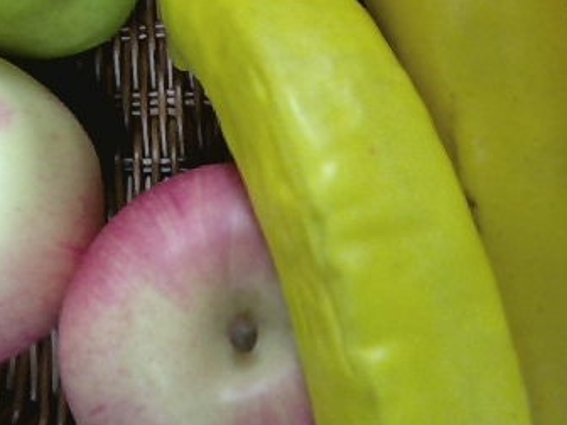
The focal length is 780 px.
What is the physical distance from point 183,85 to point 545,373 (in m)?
0.15

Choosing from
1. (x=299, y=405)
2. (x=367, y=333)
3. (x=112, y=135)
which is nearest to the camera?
(x=367, y=333)

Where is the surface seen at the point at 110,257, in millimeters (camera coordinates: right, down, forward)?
(-38, 10, 170)

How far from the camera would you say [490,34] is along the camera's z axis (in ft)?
0.49

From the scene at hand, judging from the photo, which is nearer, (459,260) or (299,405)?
(459,260)

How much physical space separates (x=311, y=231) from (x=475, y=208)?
35mm

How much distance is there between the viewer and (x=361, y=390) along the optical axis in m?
0.14

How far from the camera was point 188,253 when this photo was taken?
165 millimetres

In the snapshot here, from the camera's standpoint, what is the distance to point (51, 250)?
180 millimetres

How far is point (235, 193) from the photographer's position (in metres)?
0.17

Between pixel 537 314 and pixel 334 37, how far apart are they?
66 mm

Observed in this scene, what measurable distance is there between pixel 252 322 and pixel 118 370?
2.9 cm

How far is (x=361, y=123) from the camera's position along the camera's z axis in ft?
0.46

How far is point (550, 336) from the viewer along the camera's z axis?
0.15 meters

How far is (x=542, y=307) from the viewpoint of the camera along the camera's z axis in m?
0.15

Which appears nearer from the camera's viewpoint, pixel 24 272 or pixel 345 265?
pixel 345 265

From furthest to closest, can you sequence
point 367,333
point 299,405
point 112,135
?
point 112,135 > point 299,405 > point 367,333

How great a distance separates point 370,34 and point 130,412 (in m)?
0.09

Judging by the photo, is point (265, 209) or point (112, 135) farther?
point (112, 135)

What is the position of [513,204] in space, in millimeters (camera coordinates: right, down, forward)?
(44, -2, 149)

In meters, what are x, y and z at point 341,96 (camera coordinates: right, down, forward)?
(0.011, -0.021, 0.142)

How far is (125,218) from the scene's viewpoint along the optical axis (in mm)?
175

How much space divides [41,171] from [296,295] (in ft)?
0.23
